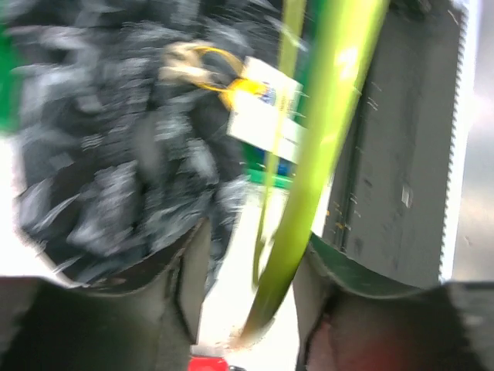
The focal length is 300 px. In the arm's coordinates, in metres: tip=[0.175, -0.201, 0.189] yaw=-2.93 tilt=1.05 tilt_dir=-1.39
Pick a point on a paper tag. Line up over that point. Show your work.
Paper tag: at (252, 124)
Spot straight below the gripper: (241, 232)
Error right in the picture ≈ 0.009 m
Error up in the picture ≈ 0.101 m
Picture right, in the arm's axes = (cos(yaw), sin(yaw)) = (cos(-2.93), sin(-2.93)) = (-0.978, -0.210)
Picture up, in the arm's axes = (-sin(yaw), cos(yaw)) = (0.210, -0.978)
Move = error right × picture right + error up × picture up = 0.009 × (-0.978, -0.210) + 0.101 × (0.210, -0.978) = (0.012, -0.101) m
New position = tip + move = (0.175, -0.201) + (0.012, -0.101) = (0.187, -0.302) m
Length of the move = √(0.012² + (-0.101)²) = 0.102 m
Already lined up (within 0.02 m)? 0.102 ≥ 0.02, so no
